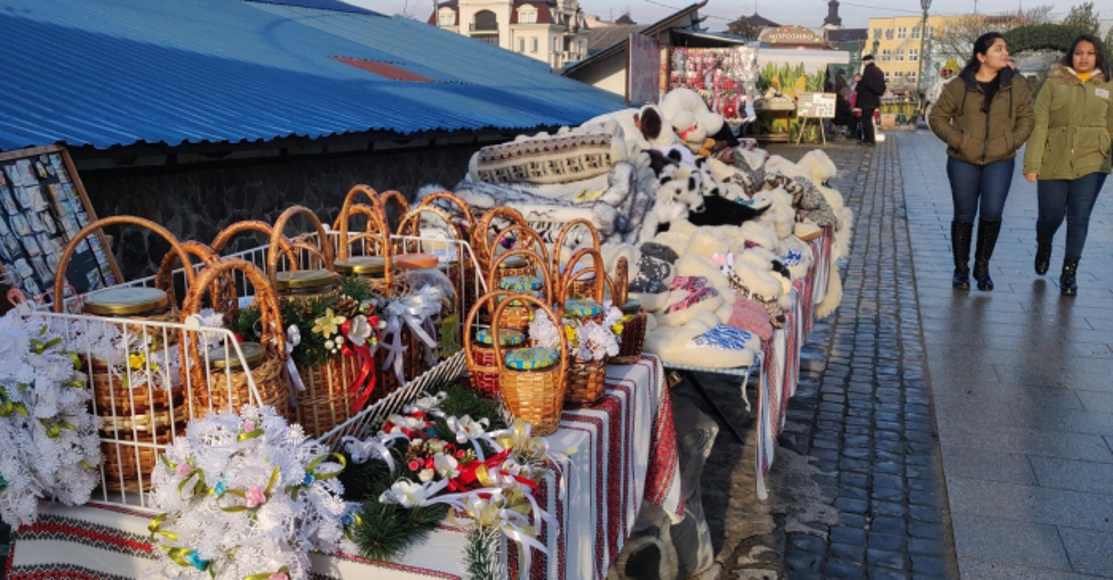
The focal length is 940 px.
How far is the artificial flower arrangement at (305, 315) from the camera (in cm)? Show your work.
Opposite edges: (243, 339), (377, 298)
Physical size ≈ 33.5 cm
Apparent size = √((377 - 243)² + (339 - 298)²) = 140 px
Distance from the camera = focal length × physical size / apparent size = 940 × 33.5 / 140 = 224.9 cm
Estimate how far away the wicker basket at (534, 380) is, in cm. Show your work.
Opposite edges: (524, 293), (541, 436)
Physical size ≈ 37.6 cm
Apparent size = √((541 - 524)² + (436 - 293)²) = 144 px
Distance from the camera = focal length × physical size / apparent size = 940 × 37.6 / 144 = 245.4 cm
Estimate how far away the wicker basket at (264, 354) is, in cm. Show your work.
Opposite edges: (228, 258), (239, 406)
Physical size ≈ 31.2 cm
Apparent size = √((239 - 228)² + (406 - 258)²) = 148 px
Distance from the camera = focal length × physical size / apparent size = 940 × 31.2 / 148 = 198.2 cm
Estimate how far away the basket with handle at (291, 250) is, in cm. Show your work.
Opposite edges: (301, 205), (301, 293)
Physical size ≈ 22.5 cm
Apparent size = 293 - 205 = 88 px
Distance from the camera = focal length × physical size / apparent size = 940 × 22.5 / 88 = 240.3 cm
